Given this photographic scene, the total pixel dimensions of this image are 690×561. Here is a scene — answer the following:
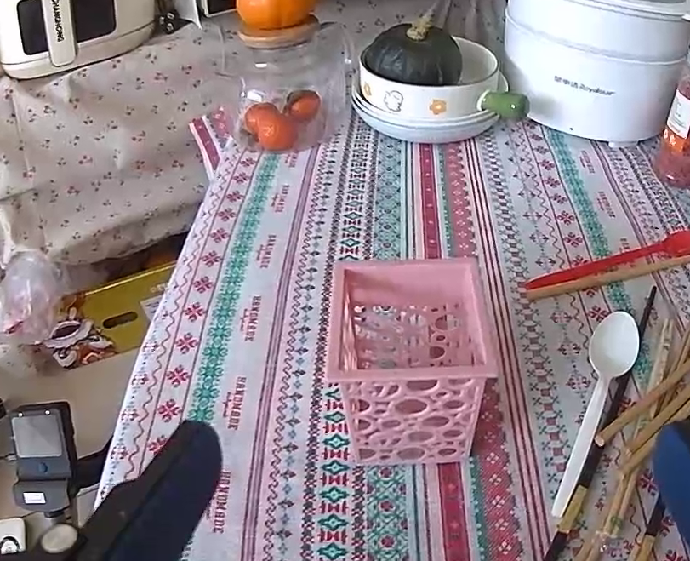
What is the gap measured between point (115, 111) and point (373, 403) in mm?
555

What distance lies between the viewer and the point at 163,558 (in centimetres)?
8.1

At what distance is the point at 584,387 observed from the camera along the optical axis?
323 mm

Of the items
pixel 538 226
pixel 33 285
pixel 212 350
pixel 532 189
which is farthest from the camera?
pixel 33 285

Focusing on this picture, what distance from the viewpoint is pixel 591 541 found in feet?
0.795

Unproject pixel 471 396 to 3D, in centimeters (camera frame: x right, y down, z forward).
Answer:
(6.1, 5.6, 24.5)

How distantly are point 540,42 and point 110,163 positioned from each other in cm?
54.6

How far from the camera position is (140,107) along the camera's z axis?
2.051ft

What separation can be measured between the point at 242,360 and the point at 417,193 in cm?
22.9

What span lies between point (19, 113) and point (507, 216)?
0.599 metres

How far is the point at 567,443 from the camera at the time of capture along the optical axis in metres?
0.297

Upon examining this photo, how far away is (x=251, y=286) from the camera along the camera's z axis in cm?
41.2

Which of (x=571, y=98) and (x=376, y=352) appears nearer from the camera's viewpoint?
(x=376, y=352)

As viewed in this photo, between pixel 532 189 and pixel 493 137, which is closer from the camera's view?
pixel 532 189

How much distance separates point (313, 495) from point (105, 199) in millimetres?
540

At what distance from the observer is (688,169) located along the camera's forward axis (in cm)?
45.4

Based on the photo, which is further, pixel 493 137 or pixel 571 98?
pixel 493 137

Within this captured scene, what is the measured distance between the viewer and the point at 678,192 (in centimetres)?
46.7

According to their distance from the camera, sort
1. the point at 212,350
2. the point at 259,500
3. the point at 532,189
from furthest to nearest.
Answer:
1. the point at 532,189
2. the point at 212,350
3. the point at 259,500

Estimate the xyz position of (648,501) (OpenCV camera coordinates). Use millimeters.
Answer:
(179, 137, 258)

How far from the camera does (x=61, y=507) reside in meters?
0.498

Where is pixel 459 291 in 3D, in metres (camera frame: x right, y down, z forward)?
(0.064, 0.006, 0.286)

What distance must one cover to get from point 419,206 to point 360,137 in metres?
0.136
